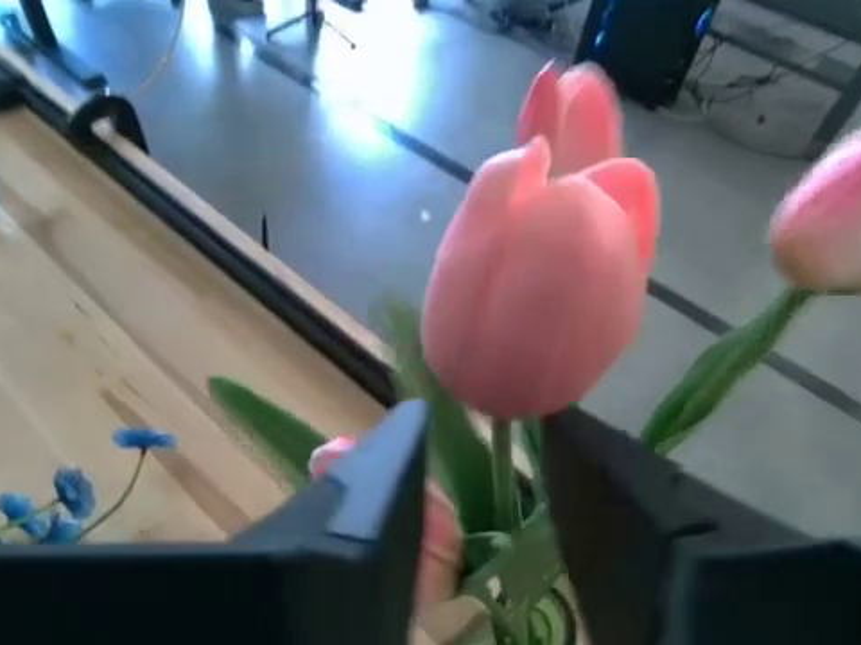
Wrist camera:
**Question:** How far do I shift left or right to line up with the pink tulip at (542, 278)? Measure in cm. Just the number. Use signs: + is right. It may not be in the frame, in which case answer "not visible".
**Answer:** 0.4

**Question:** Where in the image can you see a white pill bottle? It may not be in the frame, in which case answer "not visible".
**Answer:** not visible

